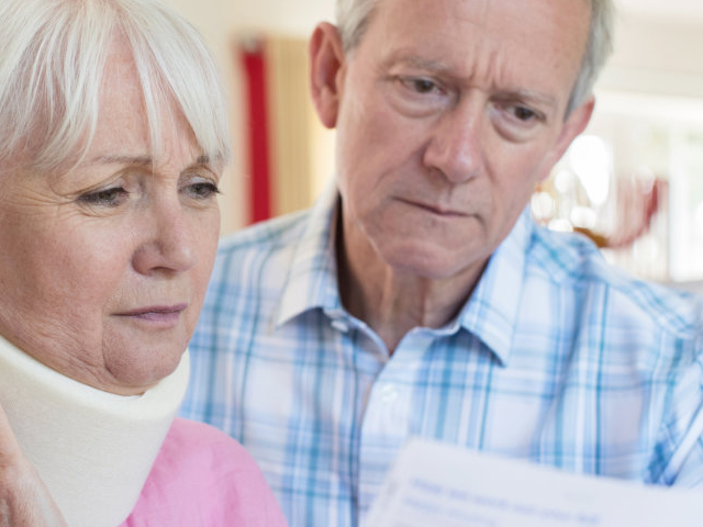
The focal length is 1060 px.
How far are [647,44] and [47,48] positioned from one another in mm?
7428

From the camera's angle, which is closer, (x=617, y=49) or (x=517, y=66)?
(x=517, y=66)

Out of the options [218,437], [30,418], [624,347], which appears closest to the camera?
[30,418]

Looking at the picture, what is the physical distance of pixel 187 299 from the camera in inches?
35.8

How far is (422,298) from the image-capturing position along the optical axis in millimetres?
1417

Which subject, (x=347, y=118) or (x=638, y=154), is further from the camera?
(x=638, y=154)

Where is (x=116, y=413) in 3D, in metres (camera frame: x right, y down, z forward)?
(-0.20, 0.13, 0.89)

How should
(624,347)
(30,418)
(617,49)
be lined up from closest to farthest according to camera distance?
(30,418), (624,347), (617,49)

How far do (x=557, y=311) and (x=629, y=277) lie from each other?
0.40 feet

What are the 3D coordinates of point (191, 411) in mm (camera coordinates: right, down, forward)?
(-221, 205, 1451)

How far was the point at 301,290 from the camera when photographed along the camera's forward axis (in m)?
1.44

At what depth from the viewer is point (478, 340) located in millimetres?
1403

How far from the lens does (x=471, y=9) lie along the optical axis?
4.16 feet

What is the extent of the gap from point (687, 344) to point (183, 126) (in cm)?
79

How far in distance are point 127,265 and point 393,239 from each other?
20.2 inches

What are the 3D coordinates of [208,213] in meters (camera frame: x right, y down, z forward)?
(-0.13, -0.05, 0.94)

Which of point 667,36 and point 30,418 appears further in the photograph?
point 667,36

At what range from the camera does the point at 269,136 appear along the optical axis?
19.7ft

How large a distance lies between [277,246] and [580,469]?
532mm

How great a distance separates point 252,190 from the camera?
5.91 meters

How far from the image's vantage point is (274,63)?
6010 millimetres

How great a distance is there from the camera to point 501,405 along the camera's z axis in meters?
1.39

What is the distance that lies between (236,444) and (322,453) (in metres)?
0.23
